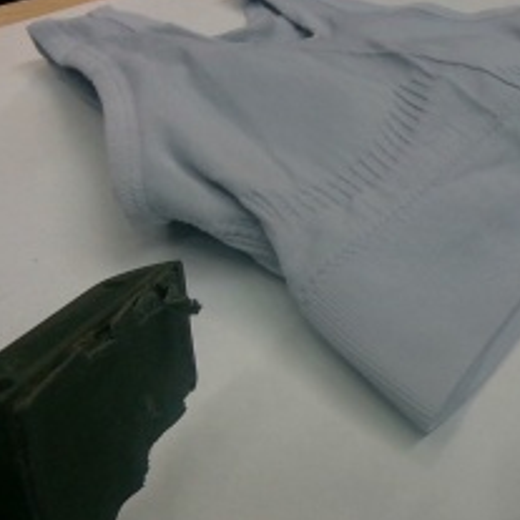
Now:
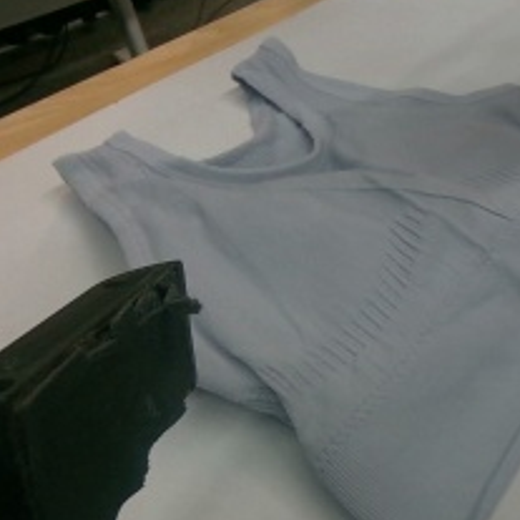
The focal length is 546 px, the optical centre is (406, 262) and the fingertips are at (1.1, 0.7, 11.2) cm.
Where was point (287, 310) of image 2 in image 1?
[277, 150]
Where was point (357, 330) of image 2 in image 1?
[354, 176]
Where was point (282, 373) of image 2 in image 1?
[267, 199]
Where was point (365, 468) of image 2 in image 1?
[357, 303]
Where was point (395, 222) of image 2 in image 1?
[400, 86]
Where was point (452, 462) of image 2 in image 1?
[453, 314]
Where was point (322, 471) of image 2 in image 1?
[306, 302]
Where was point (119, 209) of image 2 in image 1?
[96, 57]
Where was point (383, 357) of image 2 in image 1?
[381, 202]
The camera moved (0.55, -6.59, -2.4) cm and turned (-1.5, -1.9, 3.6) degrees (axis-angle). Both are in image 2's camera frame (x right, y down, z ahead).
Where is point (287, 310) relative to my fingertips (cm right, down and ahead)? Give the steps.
Match in image 1: (277, 150)
Lens distortion: small
Without the rotation = (277, 150) rotated by (1.5, 1.9, -3.6) degrees = (288, 144)
Shift in y = 144 − 310 = -166 px
Pixels from centre = 144 − 262 = -118 px
Depth = (focal length × move down − pixels from centre × move ahead) / shift = (546 × (-6.59) − (-118) × (-2.4)) / (-166) = (-3598.14 − 283.2) / (-166) = -3881.34 / (-166) = 23.4 cm
Right of the camera = (x − centre x) × depth / focal length = (287 − 406) × 23.4 / 546 = -5.1 cm
Down from the camera = (y − centre y) × depth / focal length = (310 − 262) × 23.4 / 546 = 2.1 cm
From the fingertips = (right, down, depth) − fingertips = (-5.1, 2.1, 23.4) − (1.1, 0.7, 11.2) = (-6.2, 1.4, 12.2) cm
Between the fingers? no
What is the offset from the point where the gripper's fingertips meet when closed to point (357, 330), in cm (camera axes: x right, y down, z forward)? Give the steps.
Match in image 1: (354, 176)
Lens distortion: small
Without the rotation = (354, 176) rotated by (1.5, 1.9, -3.6) degrees = (366, 164)
Shift in y = 164 − 330 = -166 px
Pixels from centre = 164 − 262 = -98 px
Depth = (focal length × move down − pixels from centre × move ahead) / shift = (546 × (-6.59) − (-98) × (-2.4)) / (-166) = (-3598.14 − 235.2) / (-166) = -3833.34 / (-166) = 23.1 cm
Right of the camera = (x − centre x) × depth / focal length = (357 − 406) × 23.1 / 546 = -2.1 cm
Down from the camera = (y − centre y) × depth / focal length = (330 − 262) × 23.1 / 546 = 2.9 cm
From the fingertips = (right, down, depth) − fingertips = (-2.1, 2.9, 23.1) − (1.1, 0.7, 11.2) = (-3.2, 2.2, 11.9) cm
Between the fingers? no
